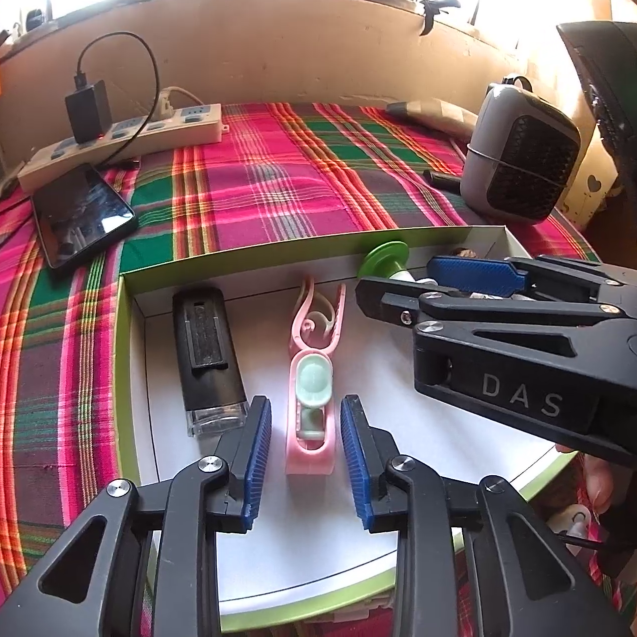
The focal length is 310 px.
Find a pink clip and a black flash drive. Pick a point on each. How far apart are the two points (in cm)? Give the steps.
Pink clip: pixel (313, 377), depth ≈ 11.8 cm
Black flash drive: pixel (205, 357), depth ≈ 11.9 cm
Offset in the image plane ≈ 4.3 cm
Depth offset = 11.9 - 11.8 = 0.1 cm
Distance = √(offset in the image plane² + depth offset²) = √(4.3² + 0.1²) = 4.3 cm
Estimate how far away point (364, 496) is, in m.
0.070
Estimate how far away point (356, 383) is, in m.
0.142
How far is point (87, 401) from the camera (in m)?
0.122
